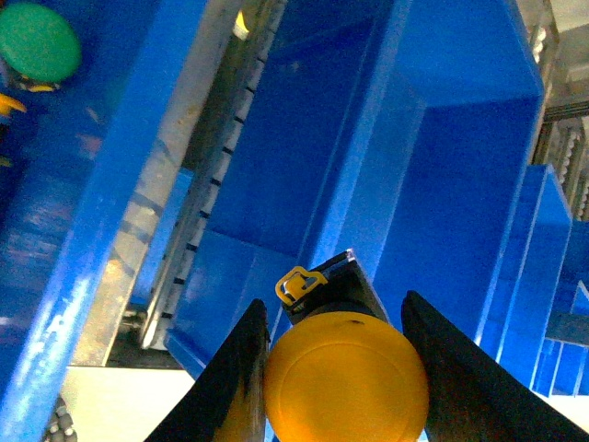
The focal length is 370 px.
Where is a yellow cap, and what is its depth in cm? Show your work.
Location: (344, 377)
Edge pixels: (264, 377), (425, 377)
Size in pixels = 425 - 264 = 161 px
Real size ≈ 3.5 cm
Depth = focal length · real size / size in pixels = 370 · 3.5 / 161 = 8.0 cm
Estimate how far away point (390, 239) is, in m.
0.617
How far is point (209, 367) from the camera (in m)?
0.075
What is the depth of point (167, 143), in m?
0.335
